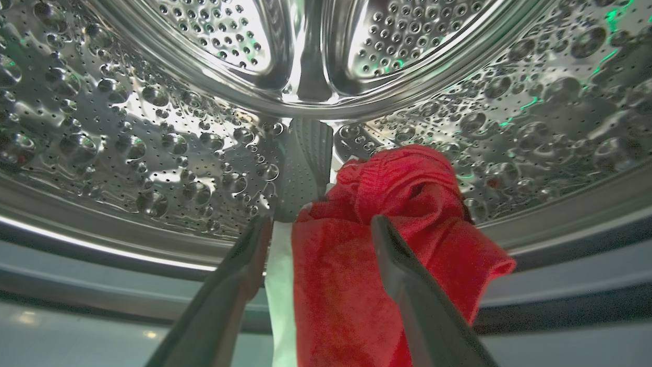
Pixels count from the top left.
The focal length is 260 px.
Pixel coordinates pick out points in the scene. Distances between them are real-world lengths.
The estimated distance from the spot at (614,183) to the spot at (615,215) is 1.0 inches.
Along the camera's viewing axis, the spot at (606,57) is 8.1 inches out.
As far as I can tell, the spot at (615,215) is 6.9 inches from the camera.
In camera coordinates, the spot at (596,219) has a depth of 7.2 inches.
The range from the camera to the spot at (596,290) is 6.8 inches.
